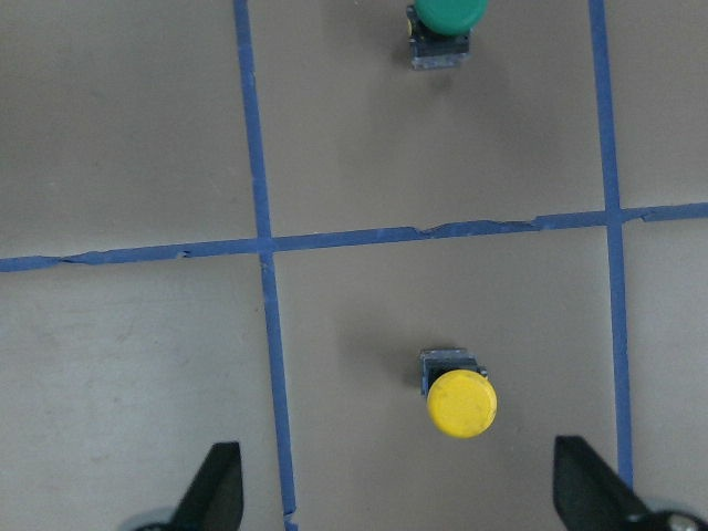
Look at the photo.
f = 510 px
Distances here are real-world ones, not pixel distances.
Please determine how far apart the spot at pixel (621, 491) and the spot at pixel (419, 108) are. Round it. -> Going straight from the spot at pixel (621, 491) to the spot at pixel (419, 108) covers 31 centimetres.
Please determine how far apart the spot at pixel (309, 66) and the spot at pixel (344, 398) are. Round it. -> Going straight from the spot at pixel (309, 66) to the spot at pixel (344, 398) covers 25 centimetres.
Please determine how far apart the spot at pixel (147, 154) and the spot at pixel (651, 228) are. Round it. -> Going straight from the spot at pixel (147, 154) to the spot at pixel (651, 228) covers 38 centimetres.
